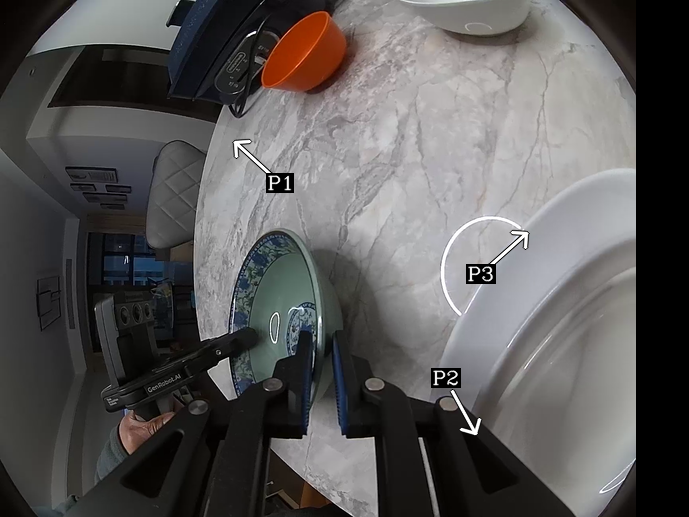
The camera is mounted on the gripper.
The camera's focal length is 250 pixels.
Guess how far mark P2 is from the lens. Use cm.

4.9

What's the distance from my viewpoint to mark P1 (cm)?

37.1

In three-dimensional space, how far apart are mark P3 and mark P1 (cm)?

43.9

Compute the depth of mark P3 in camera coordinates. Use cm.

7.3

